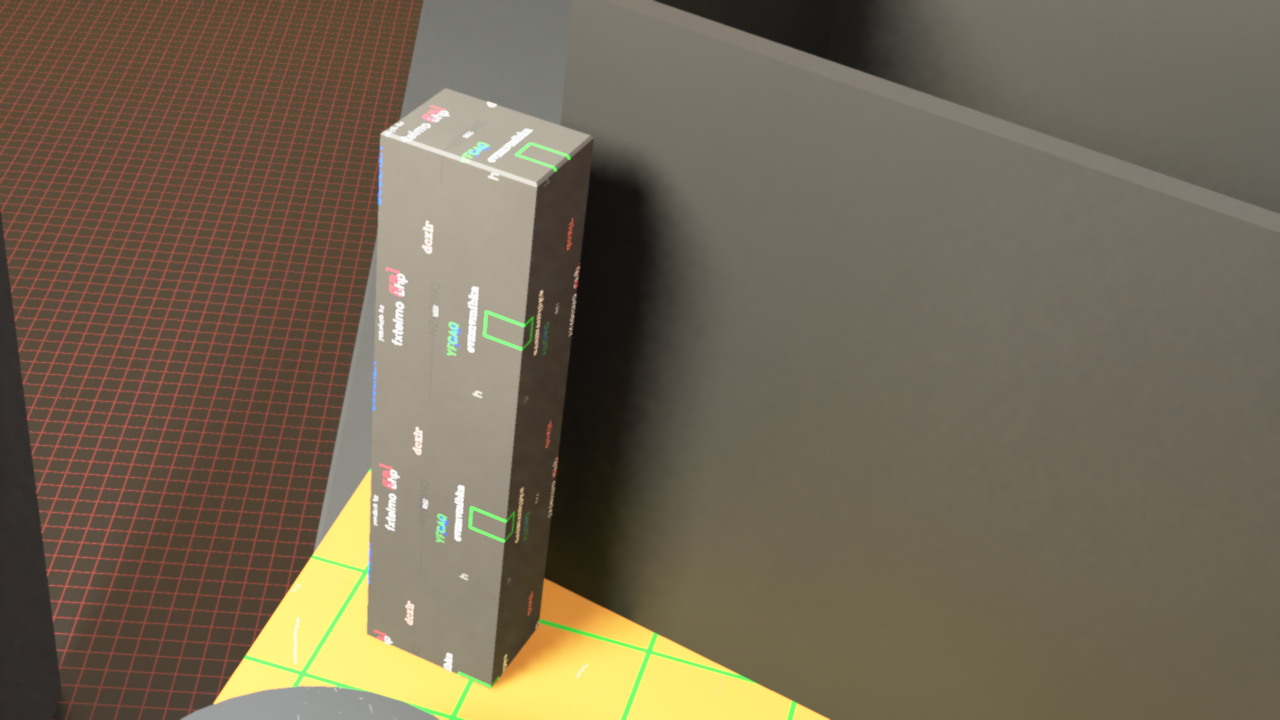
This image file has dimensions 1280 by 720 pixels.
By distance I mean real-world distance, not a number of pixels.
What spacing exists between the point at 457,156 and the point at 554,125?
34 millimetres

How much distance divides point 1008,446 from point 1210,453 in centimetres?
5.5

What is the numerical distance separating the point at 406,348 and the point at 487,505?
5.5 cm

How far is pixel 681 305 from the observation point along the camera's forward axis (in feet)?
1.615

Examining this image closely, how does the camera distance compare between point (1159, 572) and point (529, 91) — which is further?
point (529, 91)

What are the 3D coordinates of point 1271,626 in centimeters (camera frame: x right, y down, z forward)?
(17.1, 7.2, 44.1)

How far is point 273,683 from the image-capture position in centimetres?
52.7

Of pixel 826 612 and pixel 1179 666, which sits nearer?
pixel 1179 666

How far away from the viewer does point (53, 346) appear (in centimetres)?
211.8

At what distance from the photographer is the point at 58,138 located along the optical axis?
2.550 meters

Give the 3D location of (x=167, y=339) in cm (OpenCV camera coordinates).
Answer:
(-62.6, -2.7, 215.9)

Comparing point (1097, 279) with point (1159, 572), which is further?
point (1159, 572)

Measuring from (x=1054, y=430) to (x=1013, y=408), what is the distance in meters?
0.013

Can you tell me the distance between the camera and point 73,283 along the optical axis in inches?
88.10

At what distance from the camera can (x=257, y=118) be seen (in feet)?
8.784

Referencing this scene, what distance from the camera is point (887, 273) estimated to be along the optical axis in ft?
1.478

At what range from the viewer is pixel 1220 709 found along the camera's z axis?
18.20 inches
